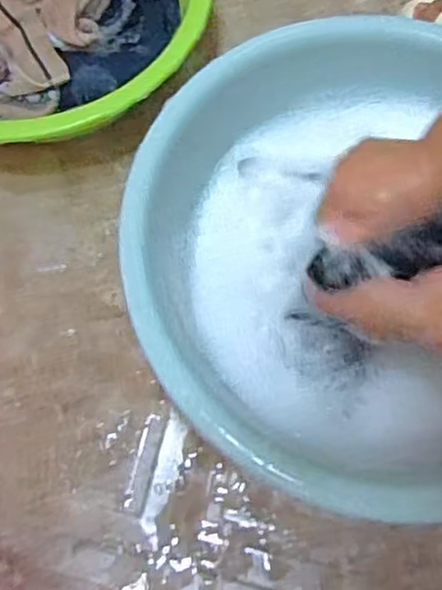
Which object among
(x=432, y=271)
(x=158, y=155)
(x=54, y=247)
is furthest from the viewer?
(x=54, y=247)

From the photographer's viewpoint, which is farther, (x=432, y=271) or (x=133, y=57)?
(x=133, y=57)

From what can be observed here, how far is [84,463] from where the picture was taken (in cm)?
55.7

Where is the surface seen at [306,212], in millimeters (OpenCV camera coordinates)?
(77, -77, 580)

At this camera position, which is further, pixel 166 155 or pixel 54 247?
pixel 54 247

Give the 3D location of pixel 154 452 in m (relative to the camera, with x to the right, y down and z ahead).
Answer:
(-0.052, 0.118, 0.560)

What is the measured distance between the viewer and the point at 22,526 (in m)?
0.54

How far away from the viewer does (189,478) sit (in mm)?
556

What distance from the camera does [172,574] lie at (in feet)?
1.77

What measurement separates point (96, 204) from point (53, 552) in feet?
0.93

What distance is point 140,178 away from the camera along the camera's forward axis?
0.50 m

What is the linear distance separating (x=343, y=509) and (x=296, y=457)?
41 millimetres

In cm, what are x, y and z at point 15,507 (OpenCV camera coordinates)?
(-15.5, 15.3, 54.8)

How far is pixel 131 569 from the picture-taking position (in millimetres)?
538

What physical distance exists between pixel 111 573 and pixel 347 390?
0.22 metres

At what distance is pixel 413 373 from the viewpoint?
52.1 centimetres

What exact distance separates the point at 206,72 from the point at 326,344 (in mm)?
240

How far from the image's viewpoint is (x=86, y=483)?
1.815 ft

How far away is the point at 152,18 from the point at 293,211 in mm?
251

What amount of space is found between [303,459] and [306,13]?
0.48m

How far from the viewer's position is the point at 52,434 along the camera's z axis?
0.56 metres

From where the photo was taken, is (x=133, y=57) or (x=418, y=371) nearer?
(x=418, y=371)

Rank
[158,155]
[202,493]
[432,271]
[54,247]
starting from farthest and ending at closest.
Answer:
[54,247], [202,493], [158,155], [432,271]
